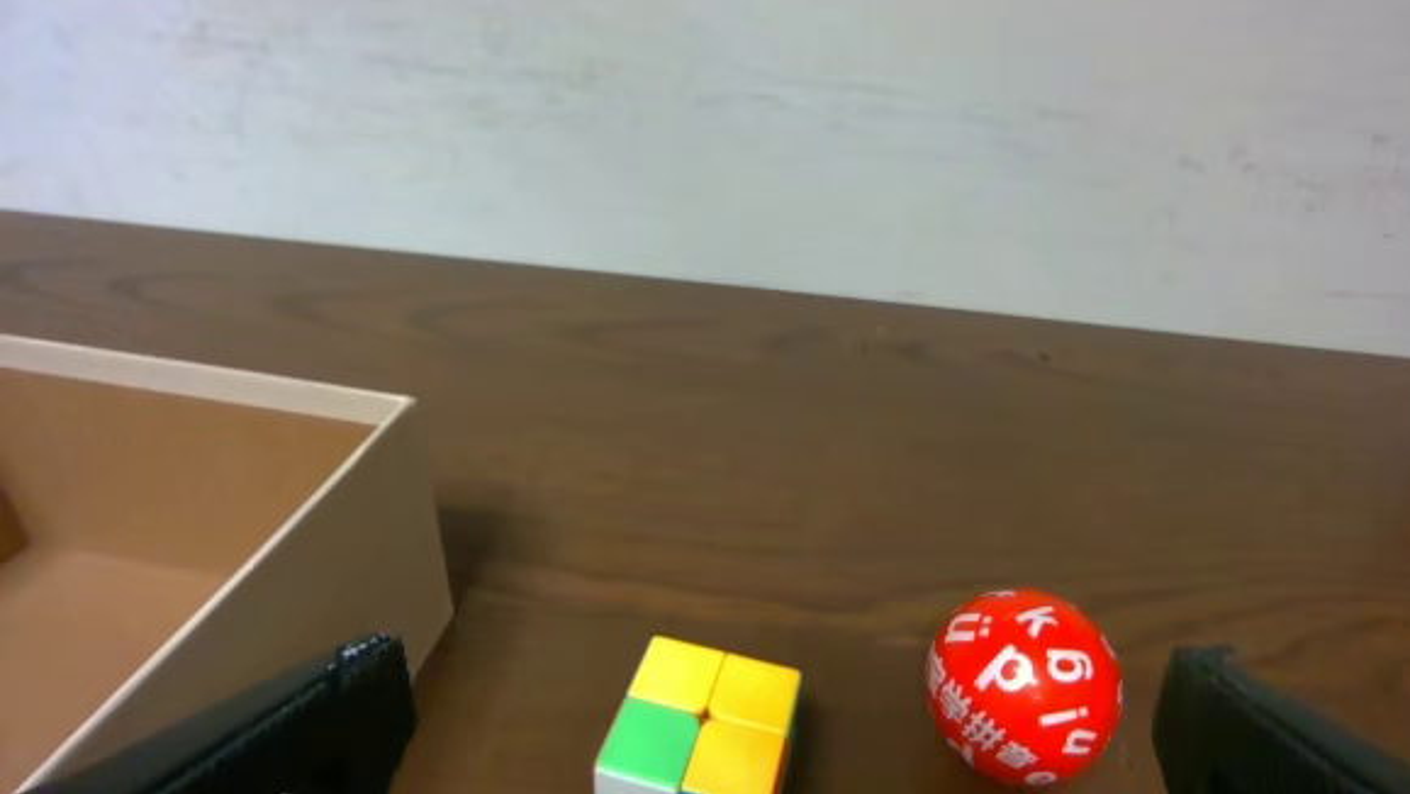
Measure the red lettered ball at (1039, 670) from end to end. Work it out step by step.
Physical size: about 6.0 cm
Endpoints: (958, 751), (1089, 621)
Size in the image = sqrt((1089 - 958)^2 + (751 - 621)^2) = 185 px
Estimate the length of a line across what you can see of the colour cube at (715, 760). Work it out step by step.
Physical size: about 4.9 cm
Endpoints: (607, 741), (782, 773)
Size in the image = sqrt((782 - 607)^2 + (773 - 741)^2) = 178 px
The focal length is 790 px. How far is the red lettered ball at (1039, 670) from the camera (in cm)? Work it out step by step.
Depth = focal length * physical size / size in the image = 790 * 6.0 / 185 = 25.6 cm
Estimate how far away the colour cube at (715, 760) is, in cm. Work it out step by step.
Depth = focal length * physical size / size in the image = 790 * 4.9 / 178 = 21.7 cm
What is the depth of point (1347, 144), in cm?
54.1
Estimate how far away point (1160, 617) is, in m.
0.350
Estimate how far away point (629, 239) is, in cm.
60.1
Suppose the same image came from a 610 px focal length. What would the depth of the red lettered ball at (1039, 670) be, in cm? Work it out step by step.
Depth = focal length * physical size / size in the image = 610 * 6.0 / 185 = 19.8 cm
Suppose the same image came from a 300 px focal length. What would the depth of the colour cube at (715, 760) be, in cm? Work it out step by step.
Depth = focal length * physical size / size in the image = 300 * 4.9 / 178 = 8.3 cm
